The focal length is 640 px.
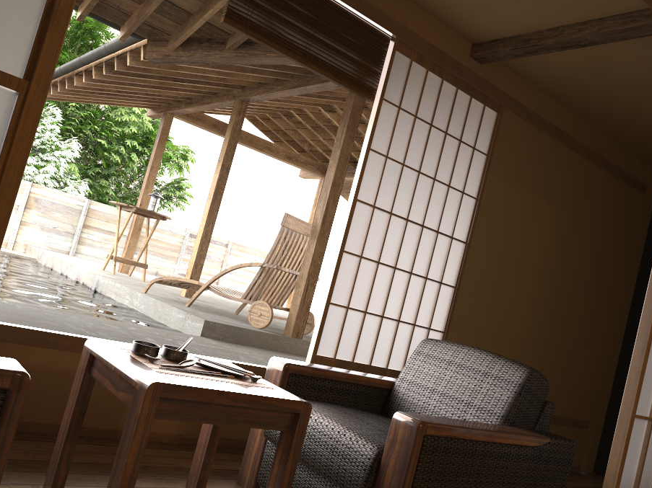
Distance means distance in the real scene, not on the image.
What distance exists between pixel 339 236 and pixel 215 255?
258 inches

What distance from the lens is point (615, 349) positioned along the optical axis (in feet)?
17.0

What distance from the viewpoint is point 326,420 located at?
2249 mm

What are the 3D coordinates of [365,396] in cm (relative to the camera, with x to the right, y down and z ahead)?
(17, 67, 281)

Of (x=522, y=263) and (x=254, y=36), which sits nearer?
(x=254, y=36)

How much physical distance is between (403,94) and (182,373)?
2.27m

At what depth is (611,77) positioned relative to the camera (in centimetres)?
379

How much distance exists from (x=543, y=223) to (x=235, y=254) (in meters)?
6.22

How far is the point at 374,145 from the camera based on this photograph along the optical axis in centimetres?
836

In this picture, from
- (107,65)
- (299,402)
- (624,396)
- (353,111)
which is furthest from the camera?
(107,65)

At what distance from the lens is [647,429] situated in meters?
2.13

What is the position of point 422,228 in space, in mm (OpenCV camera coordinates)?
(562, -93, 3750)

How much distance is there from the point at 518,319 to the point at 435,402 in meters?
1.94

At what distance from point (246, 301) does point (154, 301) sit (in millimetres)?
708

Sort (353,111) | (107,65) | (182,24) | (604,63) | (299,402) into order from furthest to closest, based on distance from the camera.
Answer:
1. (107,65)
2. (353,111)
3. (182,24)
4. (604,63)
5. (299,402)

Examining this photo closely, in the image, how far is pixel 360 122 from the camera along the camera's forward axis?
732 cm

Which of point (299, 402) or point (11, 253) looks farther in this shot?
point (11, 253)

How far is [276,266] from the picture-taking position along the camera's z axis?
4.51 metres

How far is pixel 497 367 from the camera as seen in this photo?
2.58 m

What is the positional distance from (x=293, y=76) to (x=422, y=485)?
4.07 metres

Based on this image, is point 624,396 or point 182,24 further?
point 182,24

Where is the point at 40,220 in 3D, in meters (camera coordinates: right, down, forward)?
(-3.67, -0.31, 8.20)

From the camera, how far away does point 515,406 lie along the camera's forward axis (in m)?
2.43
